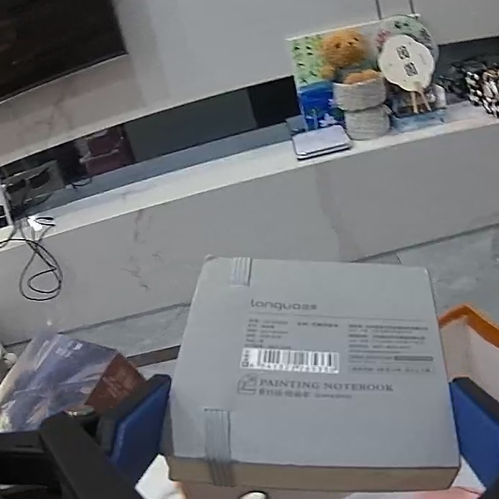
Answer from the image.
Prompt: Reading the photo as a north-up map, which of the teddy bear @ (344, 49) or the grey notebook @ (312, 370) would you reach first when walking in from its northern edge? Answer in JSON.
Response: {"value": "the teddy bear"}

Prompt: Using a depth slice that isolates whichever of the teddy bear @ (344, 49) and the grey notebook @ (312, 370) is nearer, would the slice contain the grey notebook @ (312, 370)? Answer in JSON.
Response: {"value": "yes"}

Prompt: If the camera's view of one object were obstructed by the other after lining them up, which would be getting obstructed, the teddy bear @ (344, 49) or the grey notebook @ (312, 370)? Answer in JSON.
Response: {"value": "the teddy bear"}

